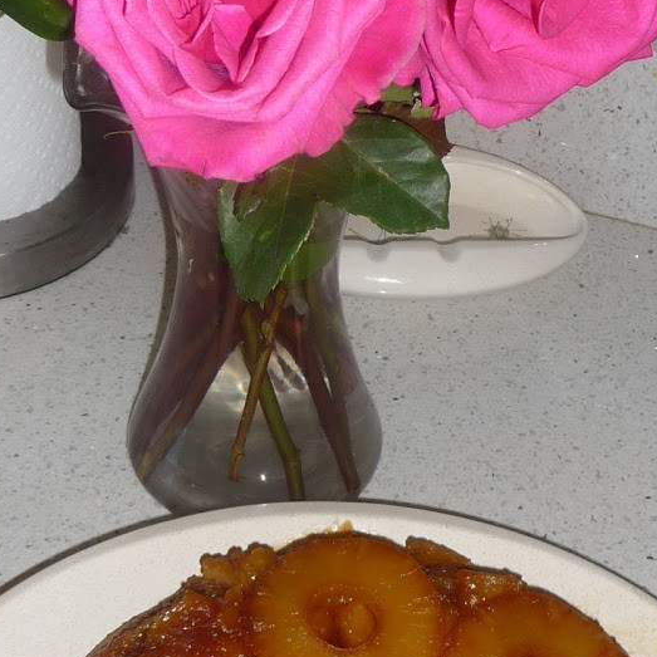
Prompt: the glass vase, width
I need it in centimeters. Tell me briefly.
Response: 8.3 cm or so.

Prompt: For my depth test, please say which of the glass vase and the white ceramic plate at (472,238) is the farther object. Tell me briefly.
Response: Probably the white ceramic plate.

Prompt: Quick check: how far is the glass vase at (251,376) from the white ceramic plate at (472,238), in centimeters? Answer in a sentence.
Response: I get 26.6 cm.

